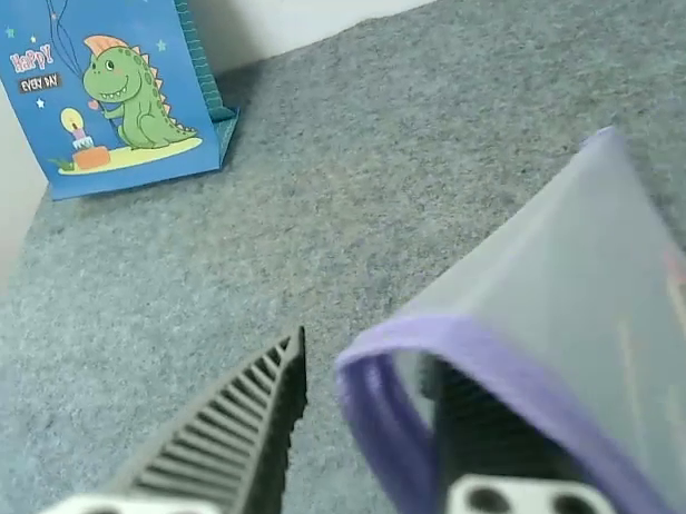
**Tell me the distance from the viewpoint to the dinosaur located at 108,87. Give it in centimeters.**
Looks like 44.4 centimeters.

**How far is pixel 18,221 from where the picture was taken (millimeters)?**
I'd estimate 689 millimeters.

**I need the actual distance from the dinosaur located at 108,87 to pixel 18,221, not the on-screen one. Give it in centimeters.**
approx 35.5 centimeters

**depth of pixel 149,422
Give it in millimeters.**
The depth is 346 millimeters.

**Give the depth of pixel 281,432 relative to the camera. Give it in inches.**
4.0 inches or so.

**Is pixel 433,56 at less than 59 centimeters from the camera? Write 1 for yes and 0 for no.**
1

